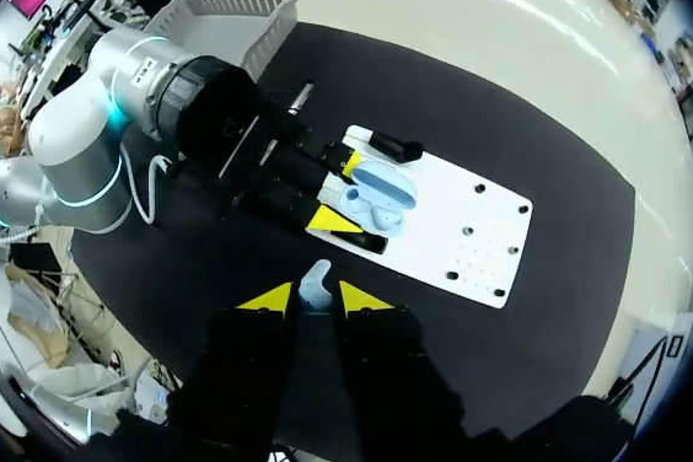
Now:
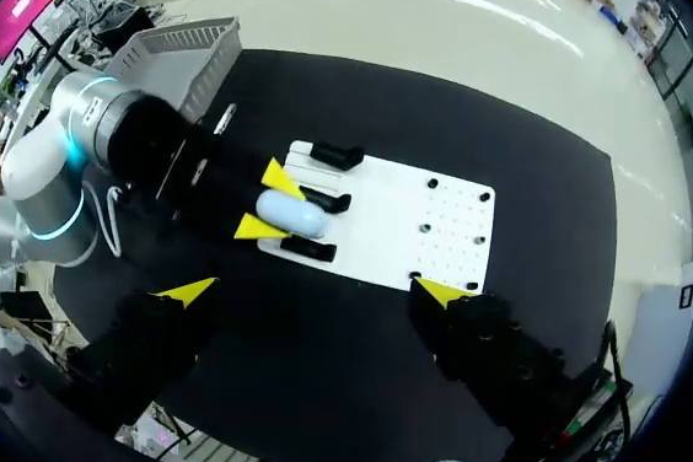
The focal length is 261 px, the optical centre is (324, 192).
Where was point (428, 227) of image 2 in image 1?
[470, 231]
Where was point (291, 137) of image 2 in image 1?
[347, 120]
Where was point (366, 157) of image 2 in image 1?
[425, 154]
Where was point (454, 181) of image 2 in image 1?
[498, 189]
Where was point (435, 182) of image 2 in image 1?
[482, 187]
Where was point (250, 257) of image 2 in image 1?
[298, 239]
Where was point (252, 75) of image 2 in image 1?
[304, 50]
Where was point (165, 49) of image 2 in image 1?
[212, 13]
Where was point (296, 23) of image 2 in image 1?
[339, 0]
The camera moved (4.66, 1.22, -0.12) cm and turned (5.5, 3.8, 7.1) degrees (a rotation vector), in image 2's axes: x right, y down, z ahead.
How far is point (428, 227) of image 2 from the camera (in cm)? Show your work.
Same point in image 1: (470, 231)
Lens distortion: too large to triangulate
Depth by eye ~ 30.1 cm
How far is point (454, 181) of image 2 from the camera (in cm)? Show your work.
Same point in image 1: (498, 189)
Lens distortion: too large to triangulate
Depth by eye ~ 31.9 cm
